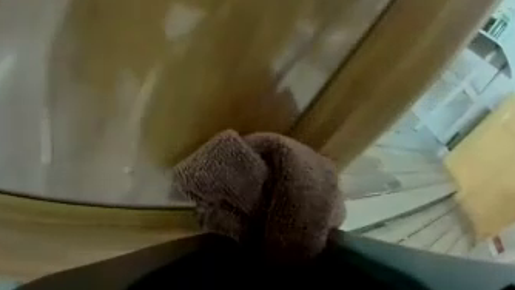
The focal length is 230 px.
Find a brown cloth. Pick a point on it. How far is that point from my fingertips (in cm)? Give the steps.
Where the fingertips would meet: pixel (283, 222), depth ~ 11.0 cm
Brown cloth: pixel (269, 192), depth ~ 8.2 cm
Ahead = object depth - fingertip depth = 8.2 - 11.0 = -2.8 cm
Right of the fingertips ~ -0.8 cm
Down from the fingertips ~ -2.5 cm
Distance = sqrt(ahead**2 + right**2 + down**2) = sqrt((-2.8)**2 + (-0.8)**2 + (-2.5)**2) = 3.8 cm
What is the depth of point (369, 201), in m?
0.721
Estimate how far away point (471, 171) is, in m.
1.459
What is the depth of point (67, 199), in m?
0.106
